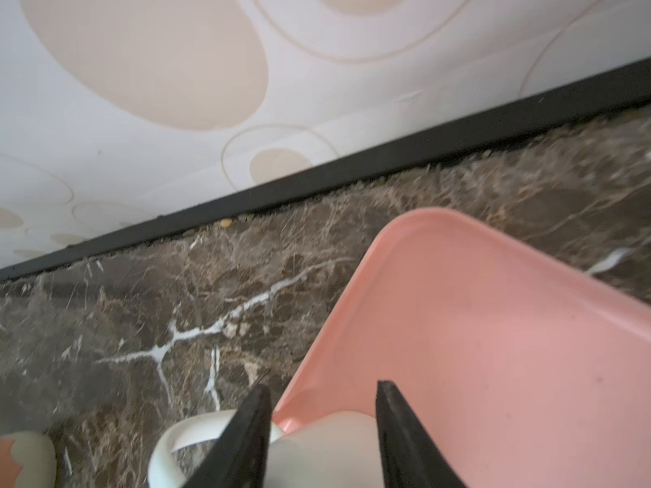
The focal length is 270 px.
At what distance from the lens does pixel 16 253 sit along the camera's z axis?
401mm

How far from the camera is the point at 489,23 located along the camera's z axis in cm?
12.9

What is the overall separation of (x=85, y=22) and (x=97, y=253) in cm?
28.6

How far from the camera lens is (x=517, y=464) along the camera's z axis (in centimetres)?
12.3

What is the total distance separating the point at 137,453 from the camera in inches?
9.16

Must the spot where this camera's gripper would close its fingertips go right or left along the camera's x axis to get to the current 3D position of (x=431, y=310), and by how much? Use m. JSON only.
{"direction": "right", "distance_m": 0.059}

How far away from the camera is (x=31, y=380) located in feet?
1.080

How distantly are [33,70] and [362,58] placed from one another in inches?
6.67

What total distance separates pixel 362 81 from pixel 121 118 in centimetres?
15.4

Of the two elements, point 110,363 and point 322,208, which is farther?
point 110,363

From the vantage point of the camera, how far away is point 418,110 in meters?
0.176

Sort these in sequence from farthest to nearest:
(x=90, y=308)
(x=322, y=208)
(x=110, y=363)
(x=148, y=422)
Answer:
(x=90, y=308) > (x=110, y=363) > (x=148, y=422) > (x=322, y=208)

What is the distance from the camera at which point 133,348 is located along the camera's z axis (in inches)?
10.14

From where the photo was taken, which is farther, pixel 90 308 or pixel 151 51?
pixel 90 308

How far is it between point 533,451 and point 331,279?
124 millimetres

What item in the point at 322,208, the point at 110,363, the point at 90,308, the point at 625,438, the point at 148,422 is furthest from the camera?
the point at 90,308

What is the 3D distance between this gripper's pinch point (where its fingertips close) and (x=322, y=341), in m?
0.068

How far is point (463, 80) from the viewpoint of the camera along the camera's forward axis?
157mm

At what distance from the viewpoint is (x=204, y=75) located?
14.8 centimetres

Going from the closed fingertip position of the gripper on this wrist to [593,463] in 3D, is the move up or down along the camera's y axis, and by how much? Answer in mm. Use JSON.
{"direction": "down", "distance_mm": 35}

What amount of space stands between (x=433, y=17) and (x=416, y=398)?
0.573 feet

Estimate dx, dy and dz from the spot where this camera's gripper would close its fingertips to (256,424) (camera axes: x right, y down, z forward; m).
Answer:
(-0.018, -0.001, -0.016)

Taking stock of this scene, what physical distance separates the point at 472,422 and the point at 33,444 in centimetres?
40.5

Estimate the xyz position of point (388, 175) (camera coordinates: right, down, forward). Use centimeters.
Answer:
(4.3, -4.4, 18.7)

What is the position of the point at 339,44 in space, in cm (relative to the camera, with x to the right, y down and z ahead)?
(0.7, -9.3, 13.5)

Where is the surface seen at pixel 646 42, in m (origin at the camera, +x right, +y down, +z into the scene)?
(0.160, -0.095, 0.136)
